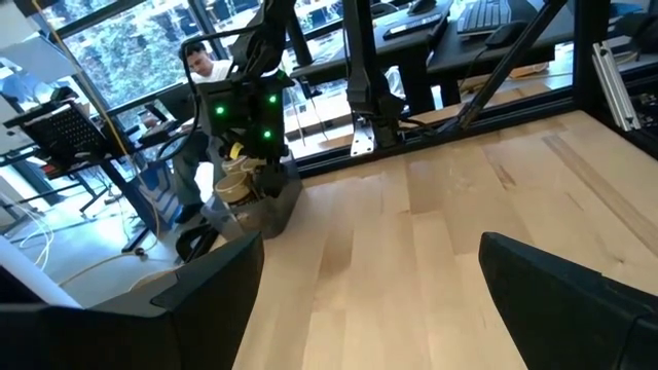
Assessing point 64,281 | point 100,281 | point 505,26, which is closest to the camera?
point 505,26

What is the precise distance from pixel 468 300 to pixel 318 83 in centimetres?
85.7

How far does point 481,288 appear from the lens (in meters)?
0.37

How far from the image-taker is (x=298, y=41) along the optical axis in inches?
40.76

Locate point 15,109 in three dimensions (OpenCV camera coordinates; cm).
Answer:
(-313.3, -78.4, 326.6)

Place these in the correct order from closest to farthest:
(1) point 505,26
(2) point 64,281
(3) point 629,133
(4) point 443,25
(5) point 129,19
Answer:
(3) point 629,133 → (1) point 505,26 → (4) point 443,25 → (2) point 64,281 → (5) point 129,19

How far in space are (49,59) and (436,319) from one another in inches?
153.84

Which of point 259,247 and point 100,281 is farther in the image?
point 100,281

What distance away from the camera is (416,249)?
17.91 inches

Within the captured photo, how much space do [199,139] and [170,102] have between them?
14.58 inches

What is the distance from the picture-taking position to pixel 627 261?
0.34 metres

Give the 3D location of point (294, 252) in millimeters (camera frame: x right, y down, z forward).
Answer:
(-61, 103, 539)

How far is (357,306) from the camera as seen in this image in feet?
1.34

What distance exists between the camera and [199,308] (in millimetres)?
68

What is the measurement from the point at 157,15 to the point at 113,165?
1.64 m

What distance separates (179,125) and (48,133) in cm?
83.0

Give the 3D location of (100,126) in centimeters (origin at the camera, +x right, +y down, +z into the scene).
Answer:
(-150.2, -39.9, 213.3)

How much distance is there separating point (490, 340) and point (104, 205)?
4.19 meters

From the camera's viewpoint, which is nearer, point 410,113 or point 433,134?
point 433,134

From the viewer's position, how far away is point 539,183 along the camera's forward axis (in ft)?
1.57

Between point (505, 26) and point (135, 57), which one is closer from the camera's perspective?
point (505, 26)

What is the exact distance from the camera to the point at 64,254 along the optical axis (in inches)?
120.40

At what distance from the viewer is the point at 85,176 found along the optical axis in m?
3.60
